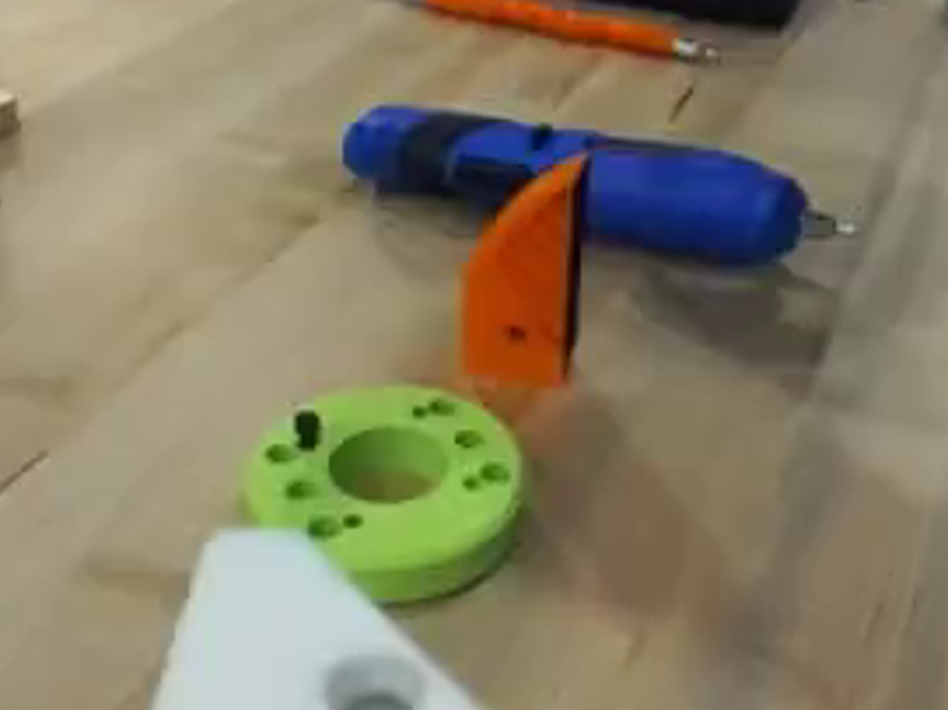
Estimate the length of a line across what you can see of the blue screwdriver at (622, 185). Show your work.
True size: about 22.5 cm
Endpoints: (354, 126), (839, 233)
Size in pixels = sqrt((839 - 354)^2 + (233 - 126)^2) = 497 px
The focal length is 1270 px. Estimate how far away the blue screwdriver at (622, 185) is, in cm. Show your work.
Distance = focal length * true size / size in pixels = 1270 * 22.5 / 497 = 57.5 cm
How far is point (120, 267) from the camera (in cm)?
53.0
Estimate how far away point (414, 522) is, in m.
0.384
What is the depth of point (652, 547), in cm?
41.0
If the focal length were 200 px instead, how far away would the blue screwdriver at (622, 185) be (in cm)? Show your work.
Distance = focal length * true size / size in pixels = 200 * 22.5 / 497 = 9.1 cm
